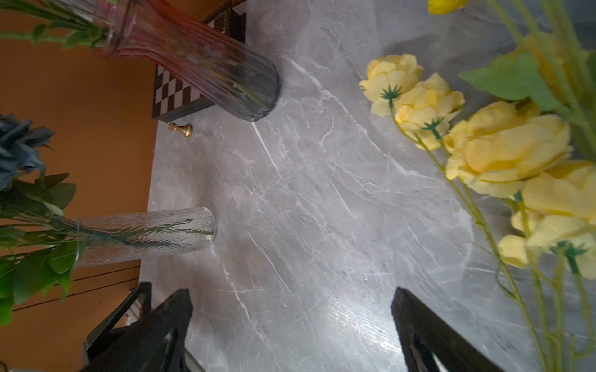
Input: Would the lens need a shorter focus distance for the yellow carnation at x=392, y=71 than for the vase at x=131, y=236?
Output: Yes.
Input: If this image were split down the middle into two tiles, which tile would lack the vase, right or left?
Output: Right.
Input: To keep a tool well away from the vase, on which side of the yellow carnation should it wait, left or right in the image?
Output: Right.
Input: In a Cartesian frame with y pointing up over the image, would subtracting the y of the vase from the y of the yellow carnation give a positive or negative number?
Output: Positive.
